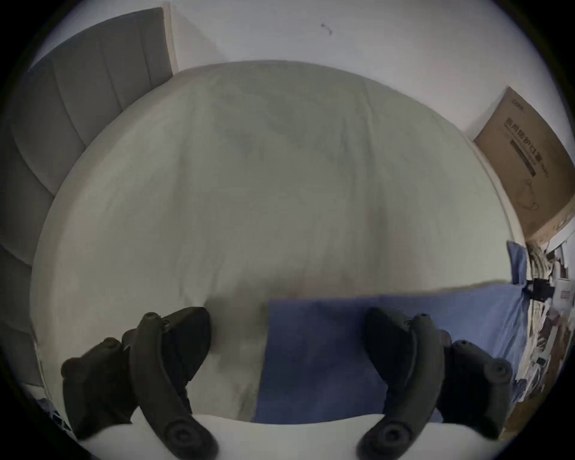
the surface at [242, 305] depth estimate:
3.5 inches
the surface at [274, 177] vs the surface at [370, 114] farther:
the surface at [370, 114]
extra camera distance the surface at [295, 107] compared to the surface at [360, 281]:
3.4 inches
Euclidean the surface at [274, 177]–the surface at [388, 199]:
3.9 inches
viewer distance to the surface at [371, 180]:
5.4 inches
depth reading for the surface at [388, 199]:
5.1 inches
